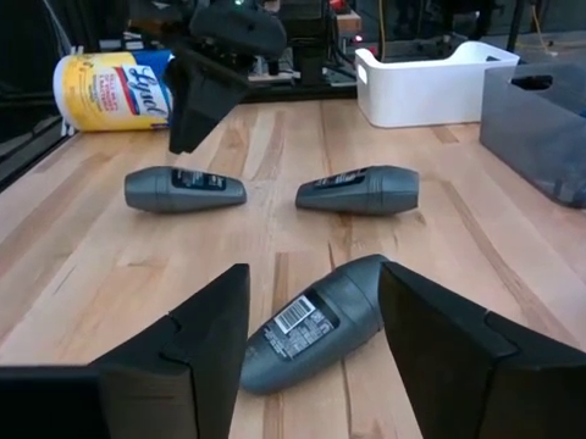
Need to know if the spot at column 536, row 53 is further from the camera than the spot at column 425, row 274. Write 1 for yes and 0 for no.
1
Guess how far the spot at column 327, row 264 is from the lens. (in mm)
About 311 millimetres.
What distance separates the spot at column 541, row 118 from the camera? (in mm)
About 364 millimetres.
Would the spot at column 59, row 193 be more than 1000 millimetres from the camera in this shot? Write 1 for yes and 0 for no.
0
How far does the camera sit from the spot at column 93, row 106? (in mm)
About 533 millimetres.
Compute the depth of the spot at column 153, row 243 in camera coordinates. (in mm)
About 345 millimetres.
